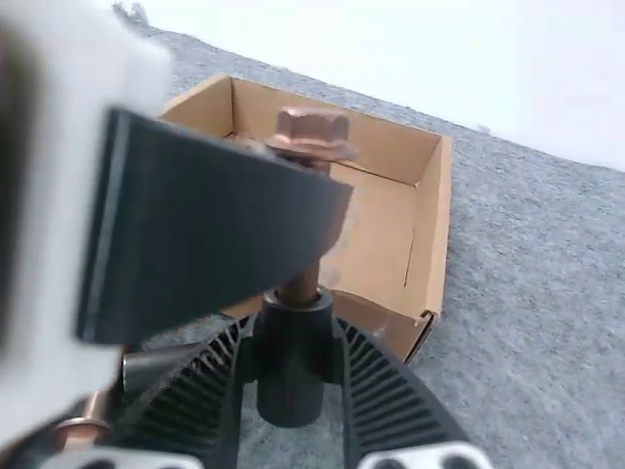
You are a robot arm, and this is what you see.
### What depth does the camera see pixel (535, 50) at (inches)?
The depth is 13.8 inches.

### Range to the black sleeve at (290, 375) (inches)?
The camera is 4.4 inches from the black sleeve at (290, 375).

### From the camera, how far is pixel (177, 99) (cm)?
The camera is 24.8 centimeters from pixel (177, 99).

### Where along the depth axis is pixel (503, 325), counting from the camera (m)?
Around 0.215 meters.

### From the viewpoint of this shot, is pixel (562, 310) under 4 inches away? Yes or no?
no

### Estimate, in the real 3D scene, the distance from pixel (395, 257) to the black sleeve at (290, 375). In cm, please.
Somewhere around 13.6 centimeters.

